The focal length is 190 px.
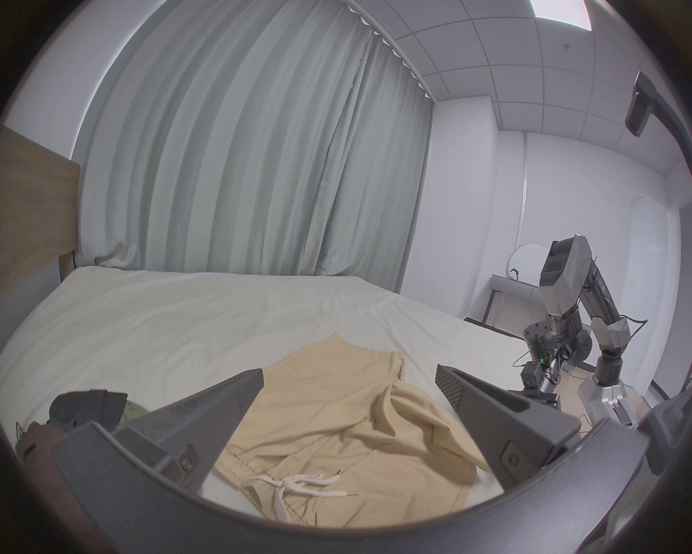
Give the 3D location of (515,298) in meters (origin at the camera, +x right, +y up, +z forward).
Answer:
(2.180, -0.263, 1.887)

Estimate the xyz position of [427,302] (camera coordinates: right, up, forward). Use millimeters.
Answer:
(980, -297, 2136)

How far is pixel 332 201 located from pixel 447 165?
1643mm

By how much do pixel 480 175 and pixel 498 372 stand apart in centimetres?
216.7

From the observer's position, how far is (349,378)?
39.3 cm

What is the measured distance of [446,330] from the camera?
81.0cm

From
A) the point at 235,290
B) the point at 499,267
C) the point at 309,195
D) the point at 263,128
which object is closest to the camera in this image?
the point at 235,290

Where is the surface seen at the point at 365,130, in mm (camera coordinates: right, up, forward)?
(160, 1208, 1289)

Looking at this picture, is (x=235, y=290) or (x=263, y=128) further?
(x=263, y=128)

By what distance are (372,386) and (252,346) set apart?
11.90 inches

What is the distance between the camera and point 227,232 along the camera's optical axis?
93.3 centimetres

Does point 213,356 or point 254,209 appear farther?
point 254,209

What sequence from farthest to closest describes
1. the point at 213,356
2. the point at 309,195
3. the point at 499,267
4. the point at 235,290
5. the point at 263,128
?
the point at 499,267 > the point at 309,195 > the point at 263,128 > the point at 235,290 > the point at 213,356

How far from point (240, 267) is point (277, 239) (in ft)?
0.984

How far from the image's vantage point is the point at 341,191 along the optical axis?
1367 mm

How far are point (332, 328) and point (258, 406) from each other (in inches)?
15.93

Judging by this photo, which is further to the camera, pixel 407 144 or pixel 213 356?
pixel 407 144

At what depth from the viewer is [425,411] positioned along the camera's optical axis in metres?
0.280

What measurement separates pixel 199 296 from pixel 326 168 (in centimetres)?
112.3

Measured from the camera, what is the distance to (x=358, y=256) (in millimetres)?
1745

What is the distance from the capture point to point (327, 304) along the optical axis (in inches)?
33.68

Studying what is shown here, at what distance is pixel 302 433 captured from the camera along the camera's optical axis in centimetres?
20.1

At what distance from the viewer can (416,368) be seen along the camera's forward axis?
472 mm
